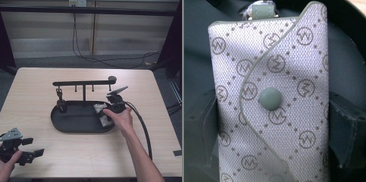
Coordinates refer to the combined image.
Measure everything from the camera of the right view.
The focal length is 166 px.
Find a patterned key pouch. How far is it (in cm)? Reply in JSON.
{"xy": [270, 94], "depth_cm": 7.6}
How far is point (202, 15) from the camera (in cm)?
14.9
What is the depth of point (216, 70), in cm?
8.2
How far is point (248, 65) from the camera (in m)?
0.078
